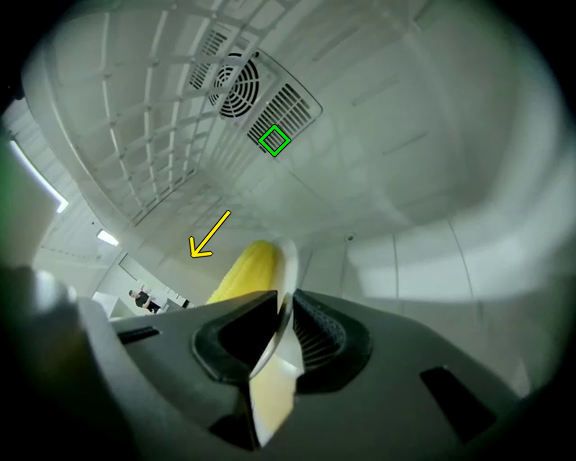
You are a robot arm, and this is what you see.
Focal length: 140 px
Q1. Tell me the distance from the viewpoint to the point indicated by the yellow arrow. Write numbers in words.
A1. twenty centimetres

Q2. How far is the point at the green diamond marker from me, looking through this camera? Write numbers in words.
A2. sixteen centimetres

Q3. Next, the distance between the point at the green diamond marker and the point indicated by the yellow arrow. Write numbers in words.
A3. twenty-two centimetres

